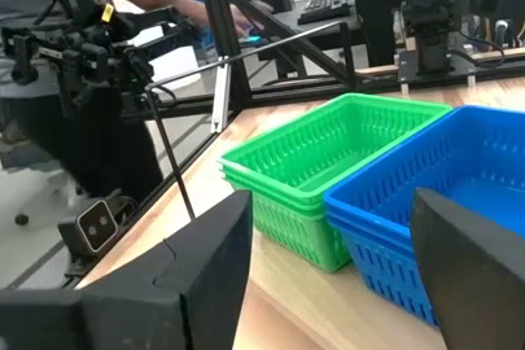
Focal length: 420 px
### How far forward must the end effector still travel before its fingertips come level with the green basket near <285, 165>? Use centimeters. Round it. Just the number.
24

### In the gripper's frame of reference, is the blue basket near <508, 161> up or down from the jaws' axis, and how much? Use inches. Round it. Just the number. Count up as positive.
-3

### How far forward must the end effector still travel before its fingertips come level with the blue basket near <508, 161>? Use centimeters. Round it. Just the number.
19

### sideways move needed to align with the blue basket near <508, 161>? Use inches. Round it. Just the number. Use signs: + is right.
+6

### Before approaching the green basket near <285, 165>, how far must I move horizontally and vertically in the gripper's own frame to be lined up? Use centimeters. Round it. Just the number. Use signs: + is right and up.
-2, -10

